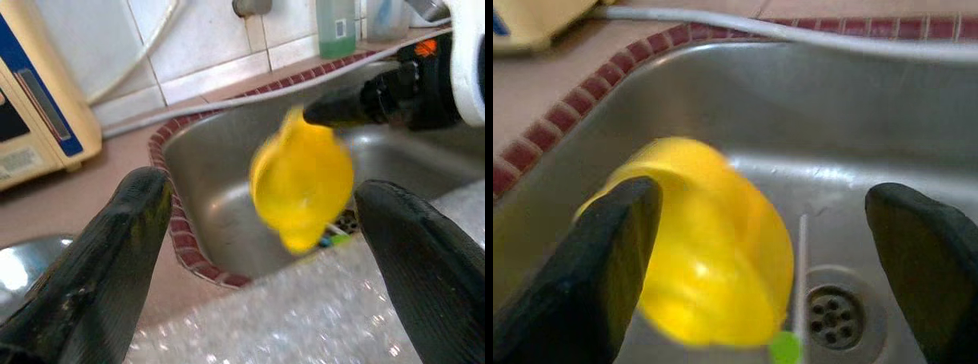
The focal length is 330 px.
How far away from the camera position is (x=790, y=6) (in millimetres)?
292

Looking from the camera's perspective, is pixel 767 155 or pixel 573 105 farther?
pixel 767 155

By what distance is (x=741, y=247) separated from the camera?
0.460 feet

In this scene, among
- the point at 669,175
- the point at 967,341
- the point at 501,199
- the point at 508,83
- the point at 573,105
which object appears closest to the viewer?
the point at 967,341

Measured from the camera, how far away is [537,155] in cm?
20.0

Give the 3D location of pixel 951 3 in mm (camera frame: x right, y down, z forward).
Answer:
(174, -143, 255)

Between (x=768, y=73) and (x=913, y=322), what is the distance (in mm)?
231

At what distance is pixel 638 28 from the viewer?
29.7 cm

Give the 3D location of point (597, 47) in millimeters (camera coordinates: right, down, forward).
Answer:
(-124, -121, 284)

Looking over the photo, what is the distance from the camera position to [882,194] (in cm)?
9.2

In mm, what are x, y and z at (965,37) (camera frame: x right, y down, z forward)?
(163, -103, 225)

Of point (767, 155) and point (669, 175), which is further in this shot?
point (767, 155)

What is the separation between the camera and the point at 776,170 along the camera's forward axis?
343 mm

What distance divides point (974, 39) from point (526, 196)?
31.5cm

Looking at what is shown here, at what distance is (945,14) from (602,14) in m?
0.306

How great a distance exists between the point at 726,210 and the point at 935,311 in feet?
0.266

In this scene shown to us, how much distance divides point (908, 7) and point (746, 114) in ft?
0.530

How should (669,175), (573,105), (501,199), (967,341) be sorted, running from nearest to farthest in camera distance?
(967,341) → (669,175) → (501,199) → (573,105)

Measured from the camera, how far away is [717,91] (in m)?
0.294

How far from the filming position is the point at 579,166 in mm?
226

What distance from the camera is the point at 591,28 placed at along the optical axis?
0.309m
